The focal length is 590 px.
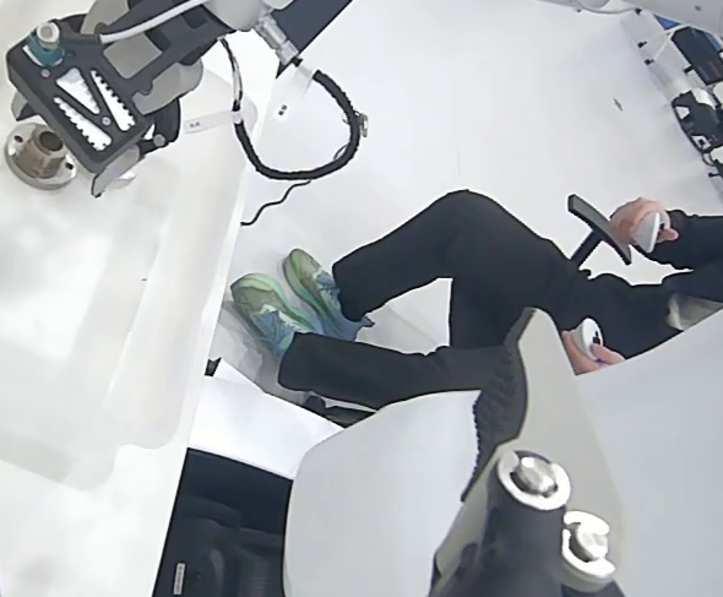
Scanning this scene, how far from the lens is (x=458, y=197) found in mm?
1354

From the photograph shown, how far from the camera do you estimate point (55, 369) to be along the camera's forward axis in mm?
359

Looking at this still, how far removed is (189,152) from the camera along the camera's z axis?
1.652 feet

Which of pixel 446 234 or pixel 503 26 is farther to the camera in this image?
pixel 503 26

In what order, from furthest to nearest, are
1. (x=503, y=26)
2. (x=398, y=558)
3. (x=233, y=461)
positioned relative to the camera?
(x=503, y=26) → (x=233, y=461) → (x=398, y=558)

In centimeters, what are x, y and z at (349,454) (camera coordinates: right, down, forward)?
(-1.0, 12.6, 49.1)

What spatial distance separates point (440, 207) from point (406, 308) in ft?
1.974

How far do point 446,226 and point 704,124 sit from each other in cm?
613.1

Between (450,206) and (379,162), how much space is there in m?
0.961

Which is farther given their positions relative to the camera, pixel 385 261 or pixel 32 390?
pixel 385 261

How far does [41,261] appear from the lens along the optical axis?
1.238ft

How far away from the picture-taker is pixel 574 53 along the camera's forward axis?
5.020 metres

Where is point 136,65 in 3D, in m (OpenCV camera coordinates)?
(-0.127, -0.136, 0.317)

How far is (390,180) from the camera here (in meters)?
2.256

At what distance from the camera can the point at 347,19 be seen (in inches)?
100.99

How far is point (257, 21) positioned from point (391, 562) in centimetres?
35.1

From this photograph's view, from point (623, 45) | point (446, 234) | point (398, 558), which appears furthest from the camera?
point (623, 45)

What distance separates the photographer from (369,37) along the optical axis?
2641 mm

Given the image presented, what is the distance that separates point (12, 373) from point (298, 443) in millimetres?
655

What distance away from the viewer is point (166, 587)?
796mm

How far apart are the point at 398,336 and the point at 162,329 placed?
1431mm

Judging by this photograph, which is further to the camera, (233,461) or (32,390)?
(233,461)

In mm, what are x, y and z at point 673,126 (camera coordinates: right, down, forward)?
(2980, -1671, 6399)
